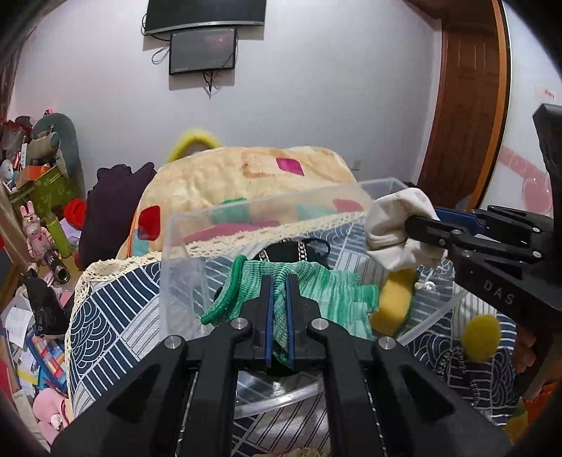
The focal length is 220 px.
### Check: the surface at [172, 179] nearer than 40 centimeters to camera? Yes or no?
no

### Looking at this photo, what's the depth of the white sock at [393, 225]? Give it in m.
0.151 meters

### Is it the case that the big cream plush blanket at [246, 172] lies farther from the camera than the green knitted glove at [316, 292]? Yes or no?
yes

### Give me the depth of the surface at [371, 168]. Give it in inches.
72.6 inches

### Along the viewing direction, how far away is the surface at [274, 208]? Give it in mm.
203 millimeters

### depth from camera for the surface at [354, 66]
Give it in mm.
1212 millimeters

